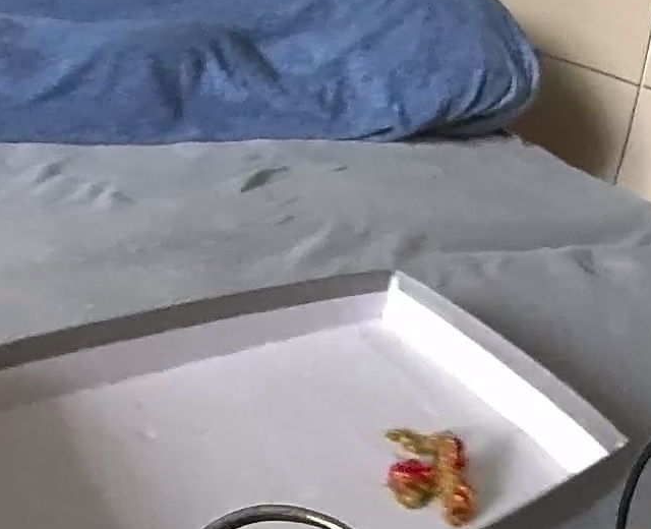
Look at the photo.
> At which pixel can you see a blue blanket, and how far away, in inches?
(173,41), 36 in
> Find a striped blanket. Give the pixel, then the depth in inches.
no striped blanket visible
